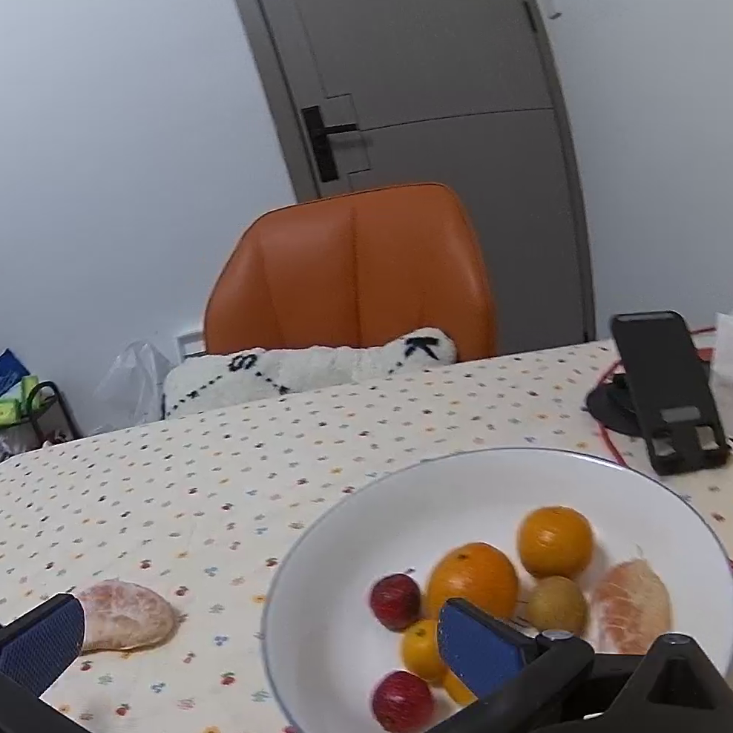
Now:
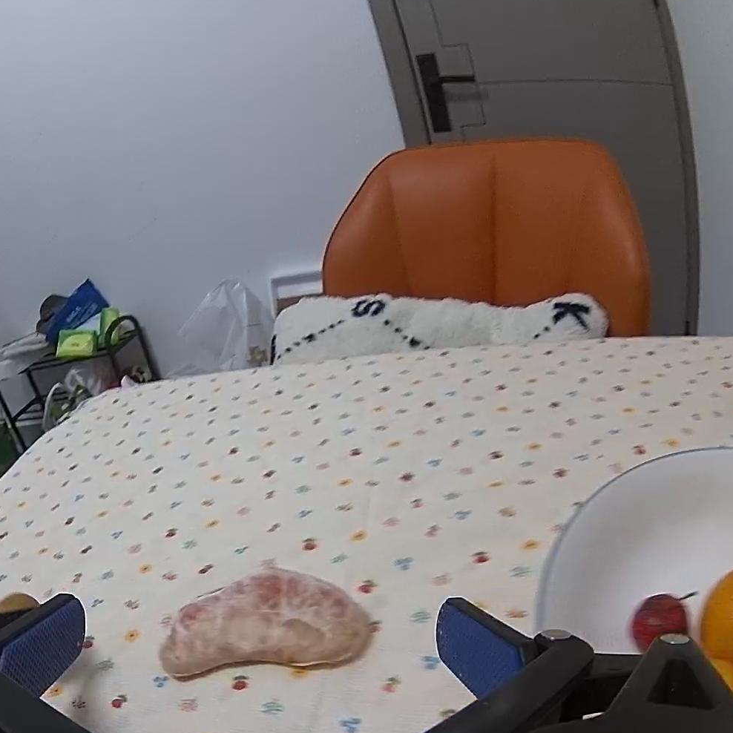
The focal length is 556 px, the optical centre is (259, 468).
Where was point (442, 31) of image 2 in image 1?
[325, 83]
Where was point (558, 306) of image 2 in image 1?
[409, 342]
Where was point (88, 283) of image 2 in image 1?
[8, 352]
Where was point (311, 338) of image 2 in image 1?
[194, 395]
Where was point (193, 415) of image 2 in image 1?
[75, 472]
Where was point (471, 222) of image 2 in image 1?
[334, 273]
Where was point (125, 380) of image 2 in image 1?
[45, 444]
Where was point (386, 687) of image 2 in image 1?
[186, 660]
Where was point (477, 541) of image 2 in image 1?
[268, 550]
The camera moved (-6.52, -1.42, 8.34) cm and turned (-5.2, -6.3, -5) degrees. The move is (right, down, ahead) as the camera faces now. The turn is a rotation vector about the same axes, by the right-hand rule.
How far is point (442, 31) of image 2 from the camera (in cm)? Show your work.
Match in image 1: (325, 83)
Lens distortion: too large to triangulate
Depth by eye ≈ 109.7 cm
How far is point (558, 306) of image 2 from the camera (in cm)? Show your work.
Match in image 1: (409, 342)
Lens distortion: too large to triangulate
Depth by eye ≈ 56.1 cm
